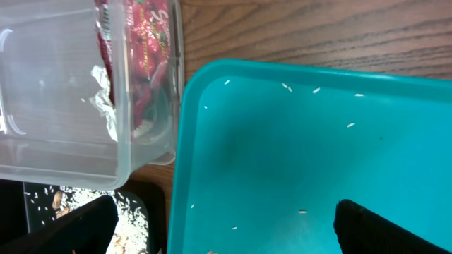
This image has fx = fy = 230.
Is the teal tray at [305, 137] located at the right of the gripper, in this picture? (yes/no)
Yes
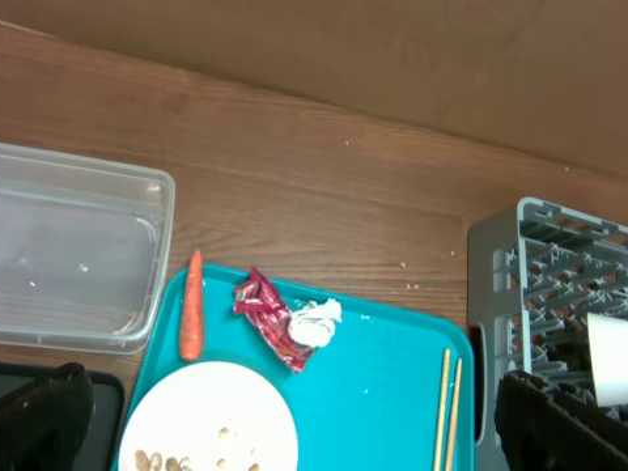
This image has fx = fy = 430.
Is the carrot located at the right of the gripper, in this picture? (yes/no)
No
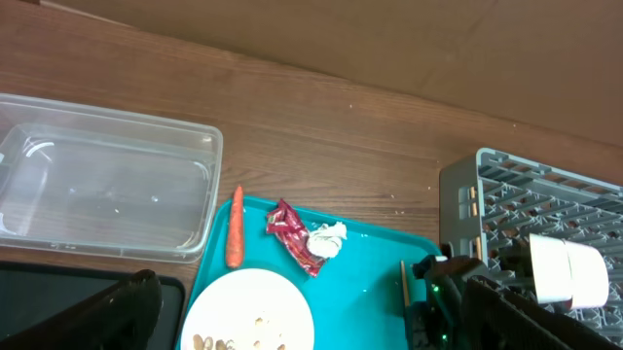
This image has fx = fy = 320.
Is the red wrapper located at the right of the gripper, in this picture? (yes/no)
No
